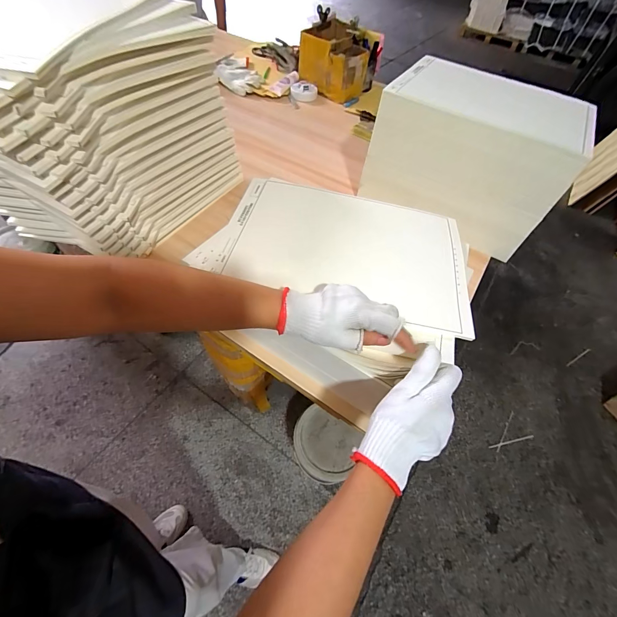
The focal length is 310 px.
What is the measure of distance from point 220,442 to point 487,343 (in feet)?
4.298

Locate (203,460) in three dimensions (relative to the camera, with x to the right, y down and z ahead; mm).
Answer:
(-396, 576, 1171)

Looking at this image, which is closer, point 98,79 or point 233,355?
point 98,79

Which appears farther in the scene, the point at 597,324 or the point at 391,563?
the point at 597,324

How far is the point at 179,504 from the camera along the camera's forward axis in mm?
1079

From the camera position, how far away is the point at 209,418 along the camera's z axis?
1.259m

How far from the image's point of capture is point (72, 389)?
50.53 inches

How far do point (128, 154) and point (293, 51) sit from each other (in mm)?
1054

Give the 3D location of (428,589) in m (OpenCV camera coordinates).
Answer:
(0.383, 0.900, 0.989)

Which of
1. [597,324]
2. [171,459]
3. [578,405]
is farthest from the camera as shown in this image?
[597,324]

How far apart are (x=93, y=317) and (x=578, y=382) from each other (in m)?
1.871

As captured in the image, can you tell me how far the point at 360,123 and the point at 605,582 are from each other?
1716mm

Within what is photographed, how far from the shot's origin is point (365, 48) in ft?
3.501

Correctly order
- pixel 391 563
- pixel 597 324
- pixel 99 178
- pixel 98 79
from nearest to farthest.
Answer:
pixel 98 79, pixel 99 178, pixel 391 563, pixel 597 324

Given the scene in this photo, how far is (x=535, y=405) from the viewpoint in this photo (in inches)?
53.55

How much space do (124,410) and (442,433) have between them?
131.9 centimetres

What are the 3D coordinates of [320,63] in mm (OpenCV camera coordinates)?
(43, -854, 1077)

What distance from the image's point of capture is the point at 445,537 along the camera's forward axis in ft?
3.519

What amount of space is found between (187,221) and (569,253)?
225.7 centimetres

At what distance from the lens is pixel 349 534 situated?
265 mm

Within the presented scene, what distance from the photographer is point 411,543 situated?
105.4cm

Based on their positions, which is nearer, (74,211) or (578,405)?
(74,211)

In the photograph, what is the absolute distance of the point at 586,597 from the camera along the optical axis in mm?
1001
